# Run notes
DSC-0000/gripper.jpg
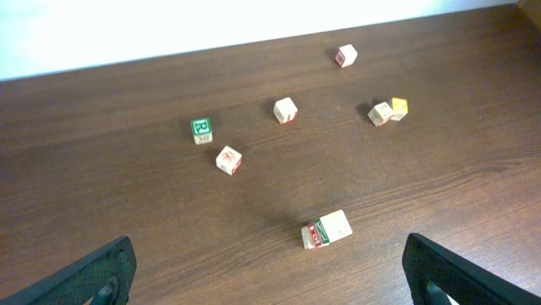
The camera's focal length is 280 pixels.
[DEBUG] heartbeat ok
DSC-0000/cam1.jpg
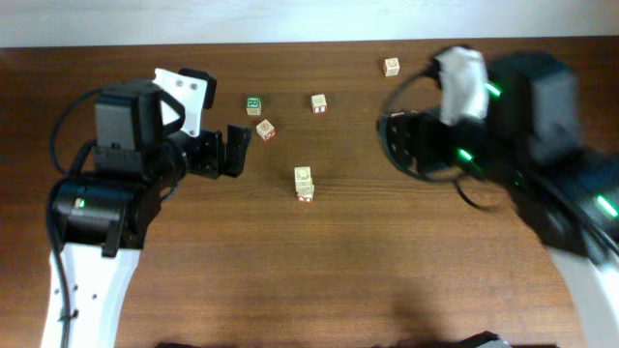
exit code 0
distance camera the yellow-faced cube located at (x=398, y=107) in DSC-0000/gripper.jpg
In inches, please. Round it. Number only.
21

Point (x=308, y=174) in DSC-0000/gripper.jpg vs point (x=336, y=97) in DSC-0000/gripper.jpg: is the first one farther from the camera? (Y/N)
N

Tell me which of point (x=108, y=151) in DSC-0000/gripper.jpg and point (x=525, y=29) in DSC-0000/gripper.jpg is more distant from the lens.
point (x=525, y=29) in DSC-0000/gripper.jpg

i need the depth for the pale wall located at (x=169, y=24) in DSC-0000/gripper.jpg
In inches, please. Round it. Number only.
19

